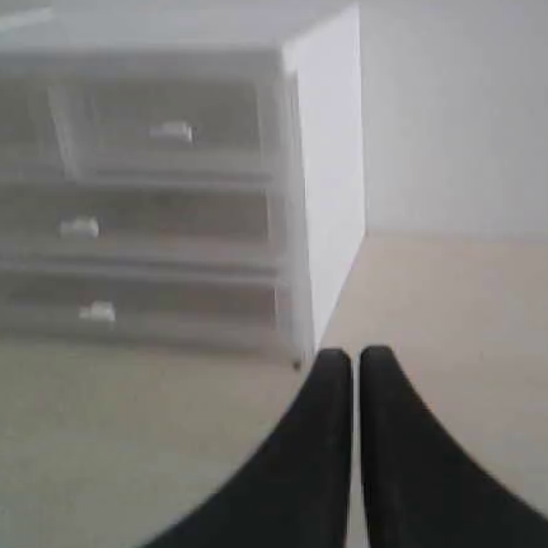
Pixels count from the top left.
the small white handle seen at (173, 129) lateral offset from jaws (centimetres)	left by 13
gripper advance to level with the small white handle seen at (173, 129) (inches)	13
